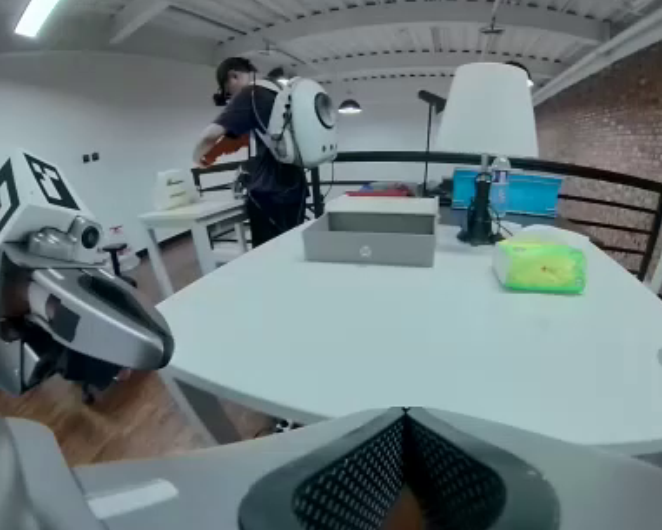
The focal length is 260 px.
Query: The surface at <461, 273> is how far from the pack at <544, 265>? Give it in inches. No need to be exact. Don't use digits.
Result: five inches
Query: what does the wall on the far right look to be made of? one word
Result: Brick
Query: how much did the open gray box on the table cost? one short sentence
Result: Can't tell its price from the photo.
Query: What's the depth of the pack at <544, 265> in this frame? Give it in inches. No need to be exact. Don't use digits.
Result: eleven inches
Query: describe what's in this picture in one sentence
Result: A wide-angle view of a white table with an open gray box, a green plastic-wrapped pack and a white lampshade, with robot grippers in the foreground and a person wearing a white backpack-like device at another table behind.
